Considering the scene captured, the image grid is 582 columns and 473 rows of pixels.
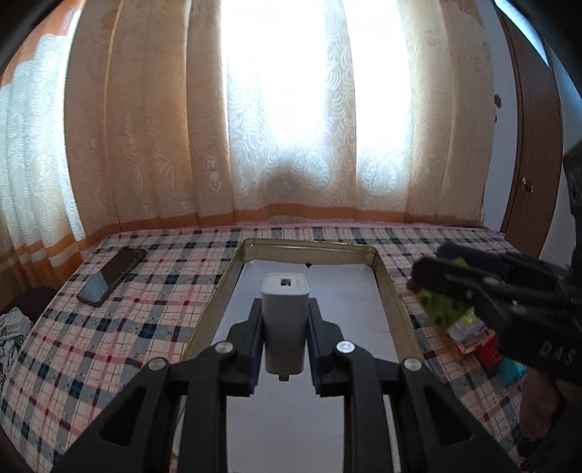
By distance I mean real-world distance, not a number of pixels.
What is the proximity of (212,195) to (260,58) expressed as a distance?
0.305 meters

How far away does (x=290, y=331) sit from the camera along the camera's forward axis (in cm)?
9.9

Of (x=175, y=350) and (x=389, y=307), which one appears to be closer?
(x=175, y=350)

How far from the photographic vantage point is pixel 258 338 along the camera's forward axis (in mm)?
88

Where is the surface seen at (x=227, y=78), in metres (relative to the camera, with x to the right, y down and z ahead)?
(-0.105, -0.313, 0.311)

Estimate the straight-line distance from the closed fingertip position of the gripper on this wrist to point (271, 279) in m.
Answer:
0.030

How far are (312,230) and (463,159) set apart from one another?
0.467 metres

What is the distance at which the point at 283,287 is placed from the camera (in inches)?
4.03

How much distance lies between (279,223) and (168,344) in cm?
34.5

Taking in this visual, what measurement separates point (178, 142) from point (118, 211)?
0.239 metres

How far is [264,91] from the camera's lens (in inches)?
13.53

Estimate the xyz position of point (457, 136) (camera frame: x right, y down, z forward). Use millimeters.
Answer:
(433, -284, 378)

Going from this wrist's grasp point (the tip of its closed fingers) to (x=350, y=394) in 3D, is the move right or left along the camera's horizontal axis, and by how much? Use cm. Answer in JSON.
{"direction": "right", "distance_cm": 2.1}

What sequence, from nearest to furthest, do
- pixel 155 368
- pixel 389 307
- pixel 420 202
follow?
1. pixel 155 368
2. pixel 389 307
3. pixel 420 202

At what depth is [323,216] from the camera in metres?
0.500

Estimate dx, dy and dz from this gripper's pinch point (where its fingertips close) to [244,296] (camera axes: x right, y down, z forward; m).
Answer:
(-0.051, 0.026, 0.147)

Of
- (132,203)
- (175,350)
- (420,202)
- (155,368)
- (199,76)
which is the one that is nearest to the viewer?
(155,368)

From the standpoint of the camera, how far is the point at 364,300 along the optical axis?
26.9 centimetres

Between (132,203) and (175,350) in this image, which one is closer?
(175,350)

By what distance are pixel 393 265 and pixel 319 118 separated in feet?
1.016

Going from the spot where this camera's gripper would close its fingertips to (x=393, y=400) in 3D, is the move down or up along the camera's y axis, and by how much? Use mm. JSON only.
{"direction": "down", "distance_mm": 20}

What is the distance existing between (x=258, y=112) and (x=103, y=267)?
0.419m

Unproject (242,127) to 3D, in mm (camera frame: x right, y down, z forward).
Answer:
(-79, -226, 367)

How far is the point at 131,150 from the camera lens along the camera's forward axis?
36.3 cm

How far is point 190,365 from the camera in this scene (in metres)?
0.071

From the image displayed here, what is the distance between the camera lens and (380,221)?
0.508 m

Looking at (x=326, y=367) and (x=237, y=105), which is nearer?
(x=326, y=367)
